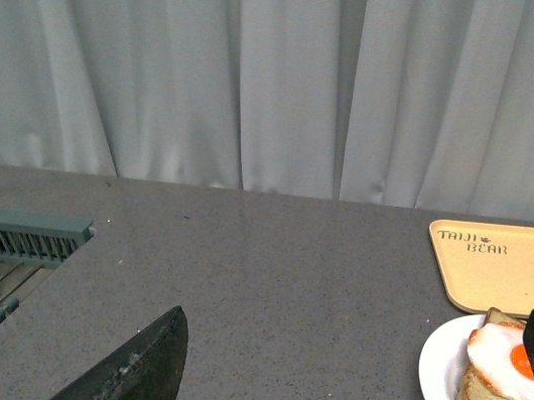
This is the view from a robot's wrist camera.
The in-plane displacement between the gripper axis and the plate at pixel x=442, y=360 amounts to 12.2cm to the right and 24.2cm down.
For the fingertips to be even with the plate at pixel x=442, y=360, the arm must advance 22.3cm.
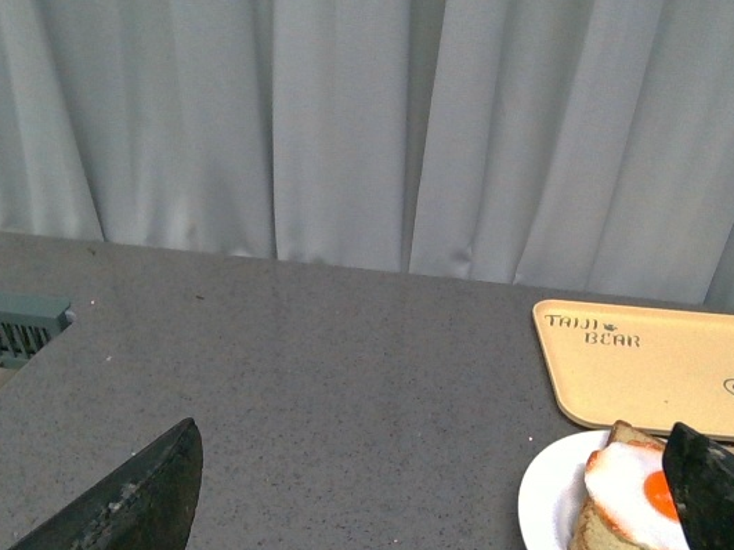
The in-plane displacement between the gripper axis and the plate at pixel x=552, y=488 amounts to 12.3cm to the right and 24.2cm down.
For the fingertips to be even with the plate at pixel x=552, y=488, the arm must advance 22.7cm.
